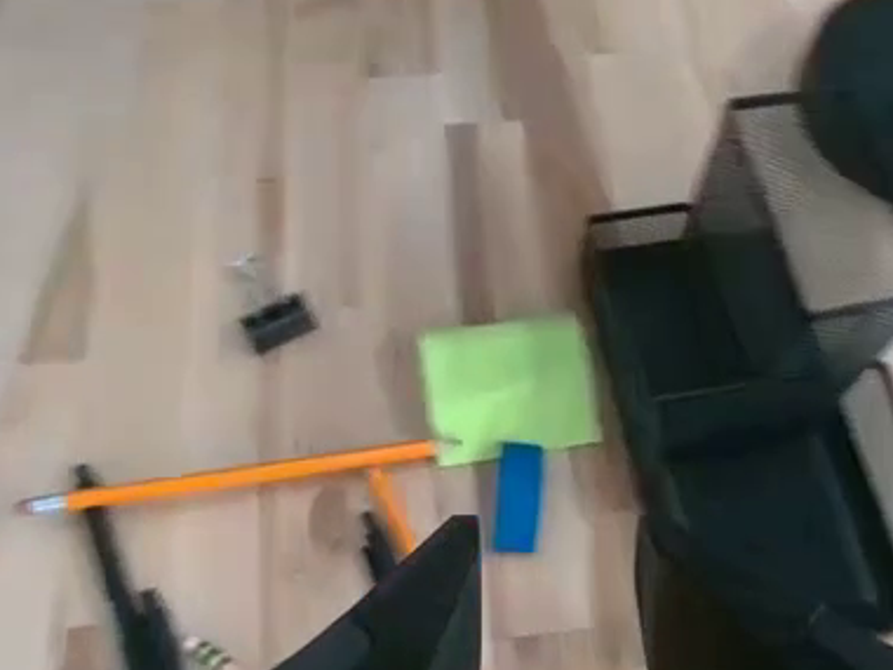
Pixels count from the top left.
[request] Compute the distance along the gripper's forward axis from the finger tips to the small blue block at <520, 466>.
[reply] 21.5 cm
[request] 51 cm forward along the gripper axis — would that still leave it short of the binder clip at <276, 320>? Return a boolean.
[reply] False
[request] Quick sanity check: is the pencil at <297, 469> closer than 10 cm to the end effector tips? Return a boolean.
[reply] False
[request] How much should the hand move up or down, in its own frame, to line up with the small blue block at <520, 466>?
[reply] Down: 8.5 cm
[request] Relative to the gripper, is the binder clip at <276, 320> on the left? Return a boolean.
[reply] True
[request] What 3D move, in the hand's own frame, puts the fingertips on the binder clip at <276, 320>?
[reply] Left: 11.7 cm, then down: 3.1 cm, then forward: 26.3 cm
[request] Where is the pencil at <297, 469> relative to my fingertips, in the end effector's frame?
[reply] Left: 9.8 cm, then down: 8.3 cm, then forward: 20.8 cm
